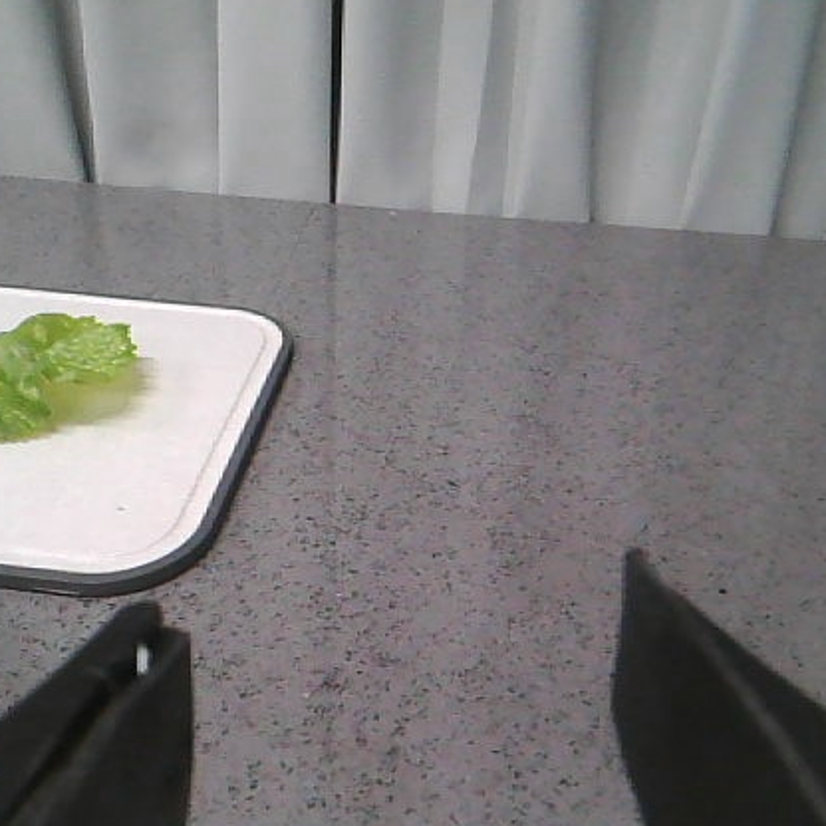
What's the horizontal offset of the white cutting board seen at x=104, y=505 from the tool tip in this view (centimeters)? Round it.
12 centimeters left

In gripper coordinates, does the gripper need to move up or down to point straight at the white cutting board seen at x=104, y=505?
down

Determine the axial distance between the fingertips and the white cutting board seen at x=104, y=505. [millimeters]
283 millimeters

